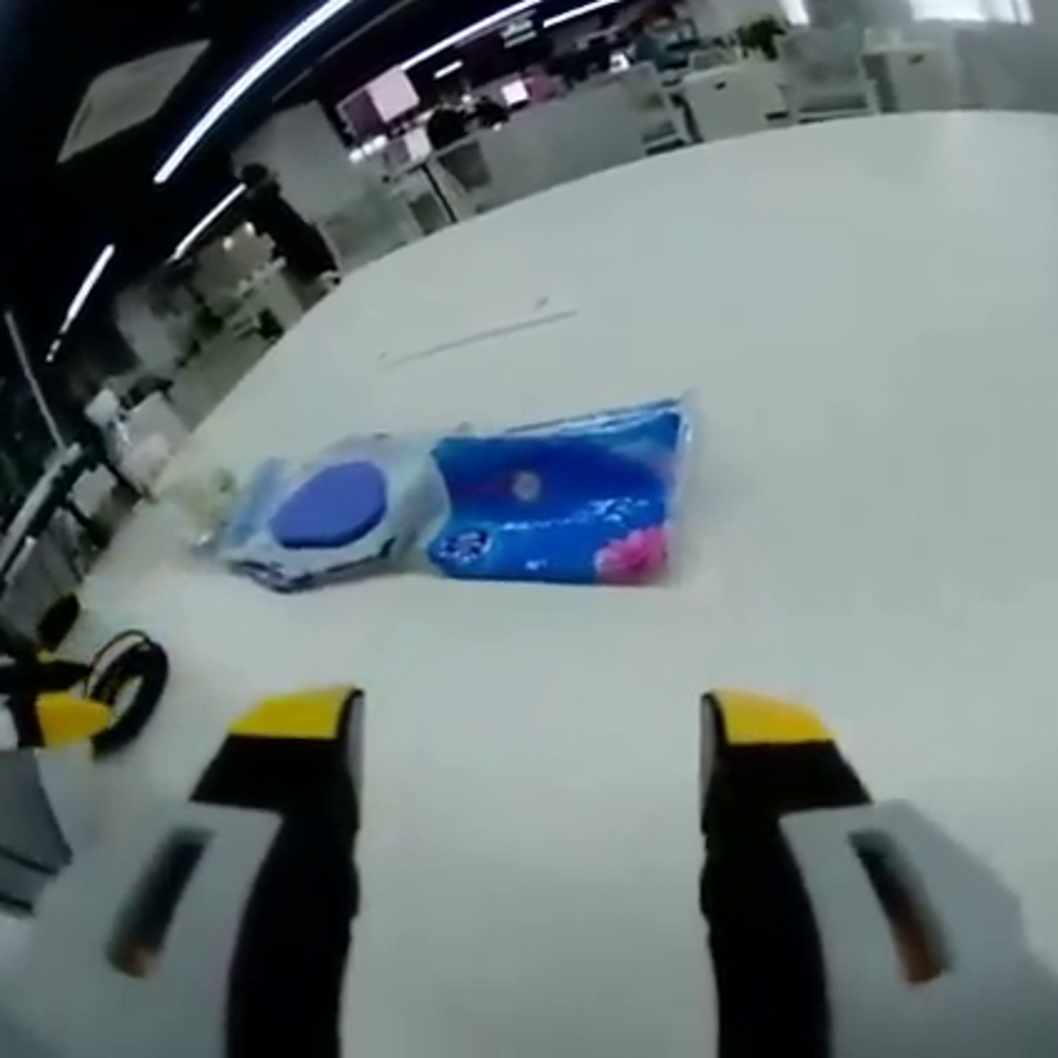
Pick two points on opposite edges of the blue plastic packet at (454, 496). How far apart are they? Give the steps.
Physical size: about 7.4 cm
Opposite edges: (447, 434), (465, 578)
Size in pixels = sqrt((465 - 447)^2 + (578 - 434)^2) = 145 px
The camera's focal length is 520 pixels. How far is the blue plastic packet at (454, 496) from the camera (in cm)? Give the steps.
Distance = focal length * physical size / size in pixels = 520 * 7.4 / 145 = 26.5 cm
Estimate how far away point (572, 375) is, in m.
0.357
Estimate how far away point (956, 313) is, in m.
0.229
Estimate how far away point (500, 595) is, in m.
0.241
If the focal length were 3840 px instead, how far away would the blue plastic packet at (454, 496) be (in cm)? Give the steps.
Distance = focal length * physical size / size in pixels = 3840 * 7.4 / 145 = 196.0 cm
